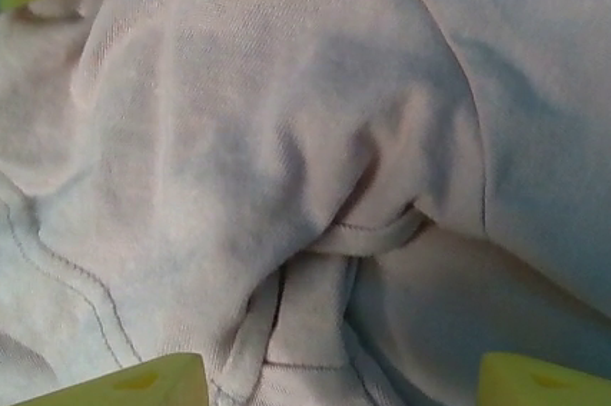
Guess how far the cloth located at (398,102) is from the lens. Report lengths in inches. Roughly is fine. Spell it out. four inches
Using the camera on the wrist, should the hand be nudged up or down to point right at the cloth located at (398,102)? up
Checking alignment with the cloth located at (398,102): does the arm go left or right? right
